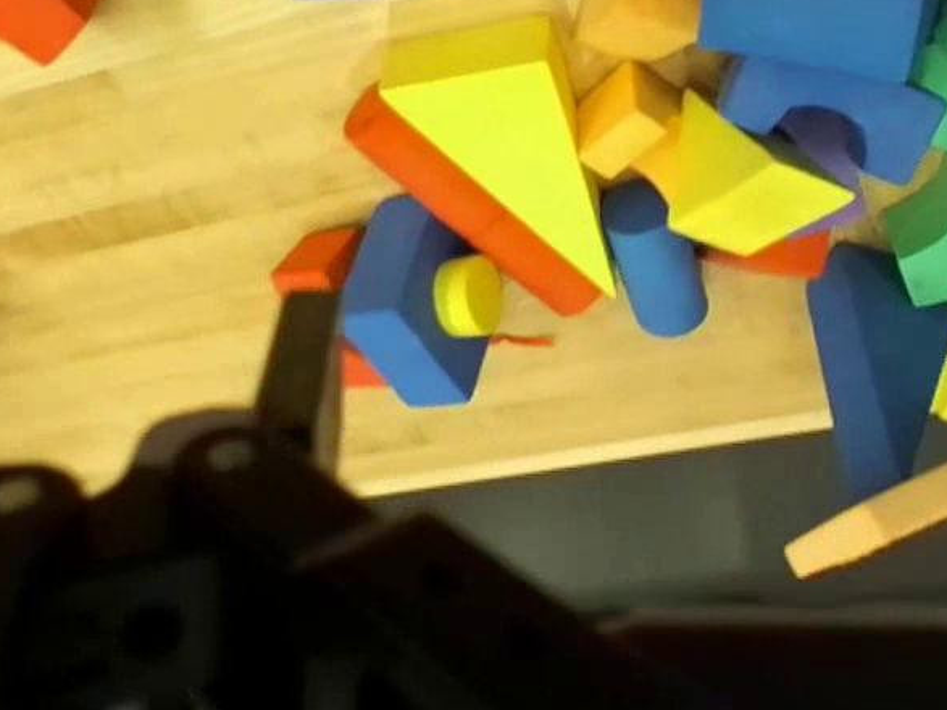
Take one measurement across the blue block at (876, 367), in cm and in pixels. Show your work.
Real span: about 5.6 cm
Edge pixels: (822, 378), (946, 355)
Span in the image = sqrt((946 - 822)^2 + (378 - 355)^2) = 126 px
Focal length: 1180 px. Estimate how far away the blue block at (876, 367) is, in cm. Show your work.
Depth = focal length * real span / span in the image = 1180 * 5.6 / 126 = 52.4 cm
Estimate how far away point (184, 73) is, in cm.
55.0
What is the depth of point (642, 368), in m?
0.677
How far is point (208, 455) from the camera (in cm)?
11.2
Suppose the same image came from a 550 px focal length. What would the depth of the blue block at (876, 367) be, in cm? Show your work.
Depth = focal length * real span / span in the image = 550 * 5.6 / 126 = 24.4 cm
